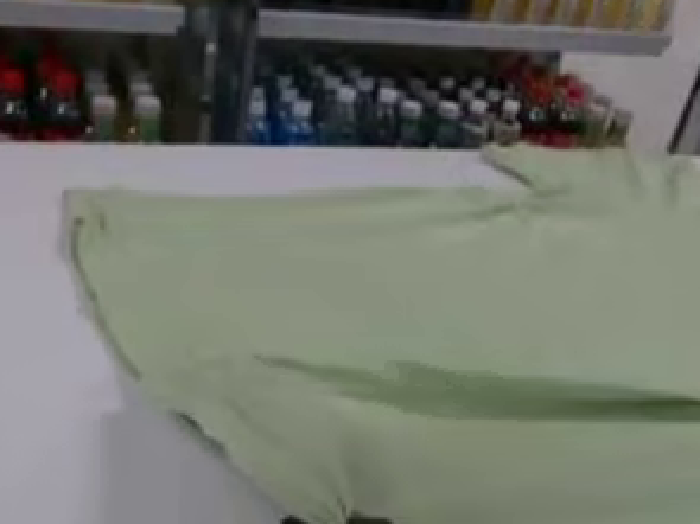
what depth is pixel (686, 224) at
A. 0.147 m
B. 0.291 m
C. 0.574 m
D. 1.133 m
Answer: C. 0.574 m
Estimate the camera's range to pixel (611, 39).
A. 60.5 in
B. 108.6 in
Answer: A. 60.5 in
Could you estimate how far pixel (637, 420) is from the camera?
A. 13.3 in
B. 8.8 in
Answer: A. 13.3 in
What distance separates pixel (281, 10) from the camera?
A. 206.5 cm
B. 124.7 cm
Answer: B. 124.7 cm
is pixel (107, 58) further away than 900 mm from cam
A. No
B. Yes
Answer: B. Yes
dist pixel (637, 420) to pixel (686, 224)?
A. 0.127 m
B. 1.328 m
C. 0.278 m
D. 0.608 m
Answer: C. 0.278 m
